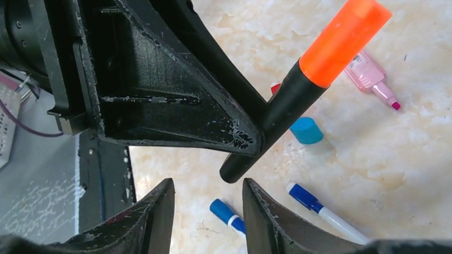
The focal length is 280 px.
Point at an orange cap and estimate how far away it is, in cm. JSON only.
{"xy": [363, 16], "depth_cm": 9.2}
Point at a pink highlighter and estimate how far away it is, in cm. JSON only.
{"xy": [363, 70], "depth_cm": 27.2}
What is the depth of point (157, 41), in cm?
11.6
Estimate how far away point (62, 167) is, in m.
0.551
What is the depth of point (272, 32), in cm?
38.5
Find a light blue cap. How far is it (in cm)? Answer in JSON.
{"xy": [306, 131], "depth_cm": 26.7}
